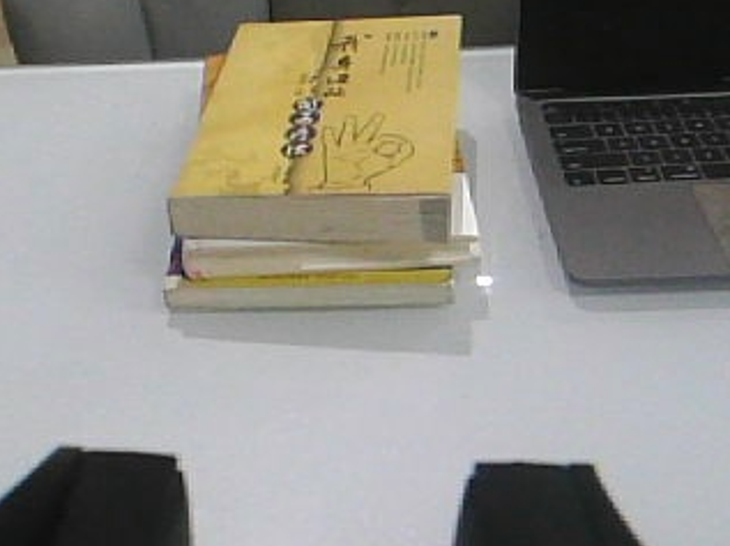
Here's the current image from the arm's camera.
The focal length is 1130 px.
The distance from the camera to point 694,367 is 0.555 m.
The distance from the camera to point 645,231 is 0.634 m.
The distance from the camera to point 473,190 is 0.689 m.
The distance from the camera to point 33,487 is 0.105 m.
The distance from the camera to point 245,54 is 0.704 m.
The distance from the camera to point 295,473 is 0.505 m.
